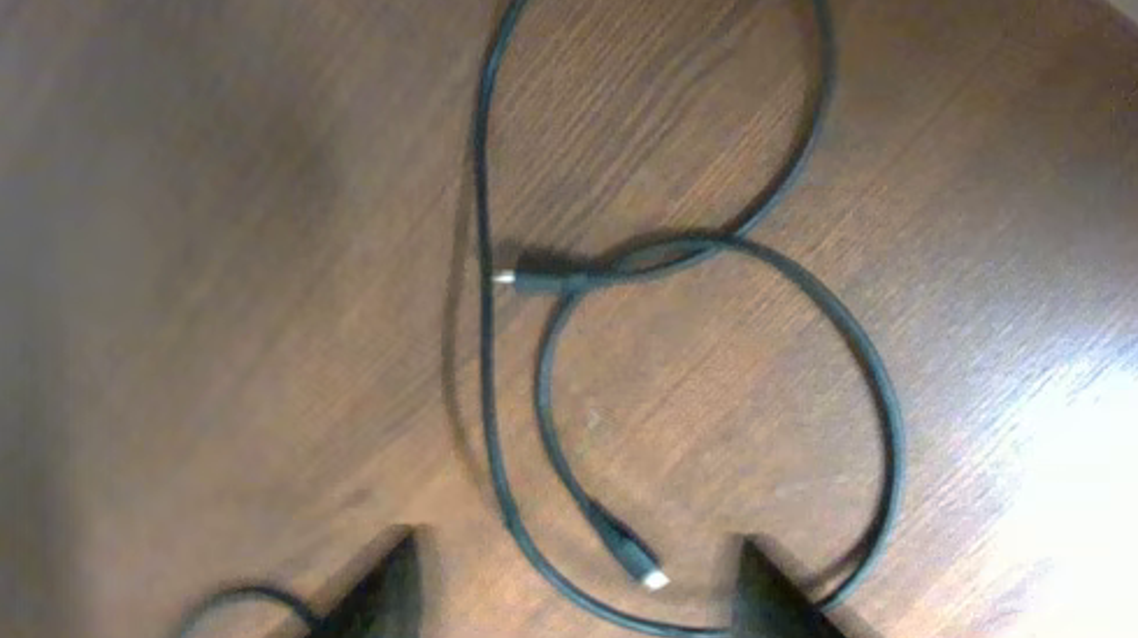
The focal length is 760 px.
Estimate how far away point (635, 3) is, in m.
0.333
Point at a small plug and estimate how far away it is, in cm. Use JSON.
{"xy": [628, 548], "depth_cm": 34.5}
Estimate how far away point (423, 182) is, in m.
0.361
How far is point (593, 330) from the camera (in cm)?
34.8
